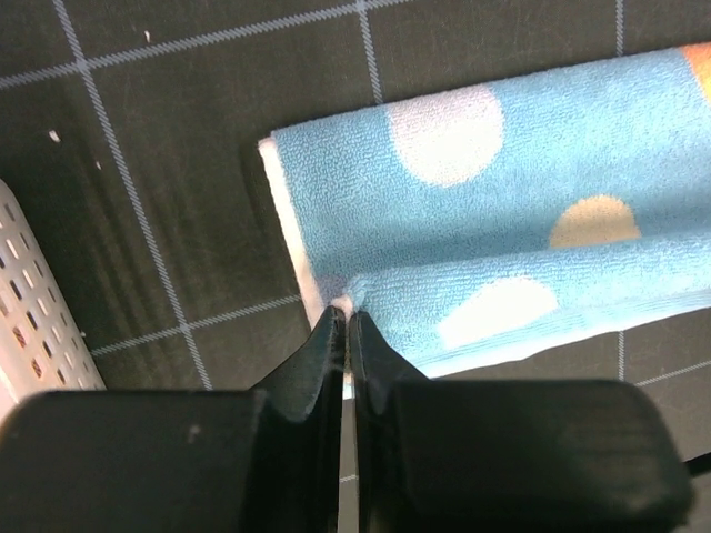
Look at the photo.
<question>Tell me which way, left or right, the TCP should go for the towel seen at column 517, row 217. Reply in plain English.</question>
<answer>I'm going with right.</answer>
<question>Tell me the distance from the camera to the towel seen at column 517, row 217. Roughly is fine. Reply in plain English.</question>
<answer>19 centimetres.</answer>
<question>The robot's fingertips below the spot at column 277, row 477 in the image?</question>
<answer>No.</answer>
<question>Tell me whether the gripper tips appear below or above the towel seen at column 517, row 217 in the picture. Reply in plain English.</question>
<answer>In the picture, the gripper tips are below the towel seen at column 517, row 217.</answer>
